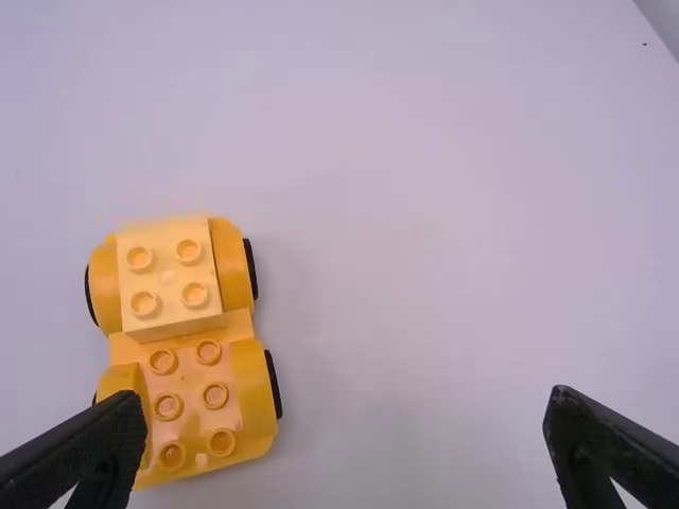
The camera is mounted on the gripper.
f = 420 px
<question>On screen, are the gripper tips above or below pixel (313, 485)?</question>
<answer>above</answer>
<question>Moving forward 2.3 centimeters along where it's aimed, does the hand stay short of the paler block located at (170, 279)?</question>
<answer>yes</answer>
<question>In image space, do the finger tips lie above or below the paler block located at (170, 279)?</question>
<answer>below</answer>
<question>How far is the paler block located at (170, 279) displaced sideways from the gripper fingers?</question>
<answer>left 5.8 centimeters</answer>
